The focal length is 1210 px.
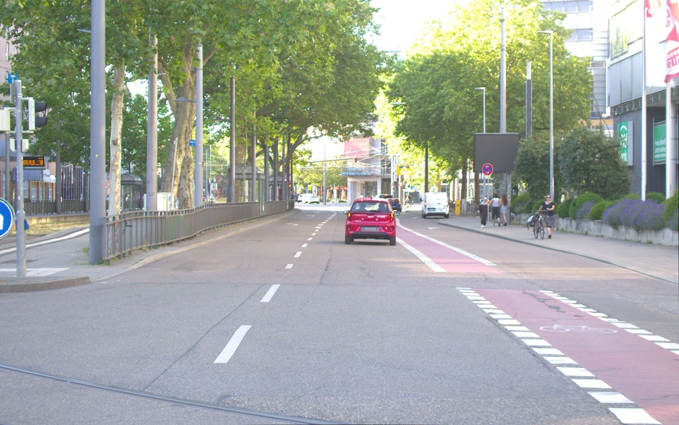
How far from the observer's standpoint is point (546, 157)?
198 feet

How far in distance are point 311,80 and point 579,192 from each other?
742 inches

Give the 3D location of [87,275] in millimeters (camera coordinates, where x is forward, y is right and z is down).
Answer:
(21972, -4523, 1210)

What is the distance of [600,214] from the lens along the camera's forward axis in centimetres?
4572

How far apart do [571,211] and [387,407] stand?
4378 centimetres

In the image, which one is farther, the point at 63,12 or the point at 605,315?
the point at 63,12

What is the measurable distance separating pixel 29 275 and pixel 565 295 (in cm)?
942

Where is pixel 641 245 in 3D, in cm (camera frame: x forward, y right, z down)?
(3523, 885, 109)

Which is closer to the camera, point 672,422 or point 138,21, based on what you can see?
point 672,422

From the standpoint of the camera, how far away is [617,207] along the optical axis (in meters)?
44.4

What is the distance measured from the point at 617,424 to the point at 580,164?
42.9 meters

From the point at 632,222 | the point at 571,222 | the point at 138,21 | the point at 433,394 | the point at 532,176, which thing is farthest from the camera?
the point at 532,176

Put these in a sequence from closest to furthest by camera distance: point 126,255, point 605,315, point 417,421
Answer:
point 417,421 < point 605,315 < point 126,255

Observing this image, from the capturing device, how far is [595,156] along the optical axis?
49.3m

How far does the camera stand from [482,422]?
8251mm

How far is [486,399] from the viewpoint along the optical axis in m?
9.19

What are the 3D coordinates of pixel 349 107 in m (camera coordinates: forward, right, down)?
(79.60, 0.82, -6.54)

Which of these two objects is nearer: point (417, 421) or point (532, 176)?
point (417, 421)

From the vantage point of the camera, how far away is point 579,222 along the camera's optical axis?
1992 inches

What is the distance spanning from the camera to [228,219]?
152ft

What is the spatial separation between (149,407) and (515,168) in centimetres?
5768

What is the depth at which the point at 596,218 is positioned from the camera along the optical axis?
154ft

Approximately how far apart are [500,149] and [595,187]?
51.1ft
